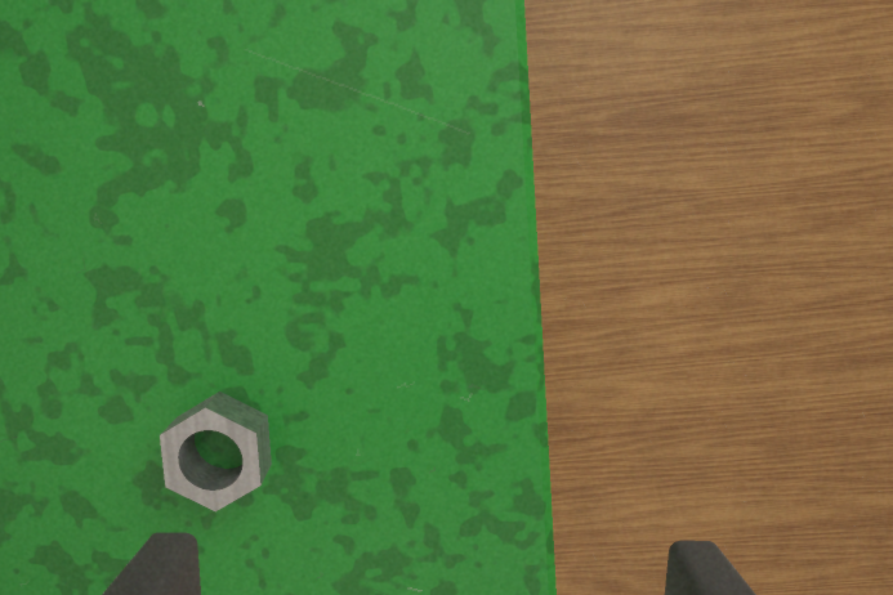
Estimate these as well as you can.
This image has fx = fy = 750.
left/right distance from the fingertips to the nut @ (205, 475)
Answer:
5 cm left.
left/right distance from the fingertips to the spot at pixel (90, 260)
Answer:
7 cm left.
left/right distance from the fingertips to the spot at pixel (22, 304)
Answer:
8 cm left.
left/right distance from the fingertips to the spot at pixel (13, 374)
Answer:
9 cm left.
camera to the nut @ (205, 475) distance pls
Answer:
15 cm.
how far do the fingers have to go forward to get to the spot at pixel (22, 304)
Answer:
5 cm.
8.1 cm forward along the gripper axis — would that still leave it short of the spot at pixel (13, 374)? True or false?
Answer:
False.
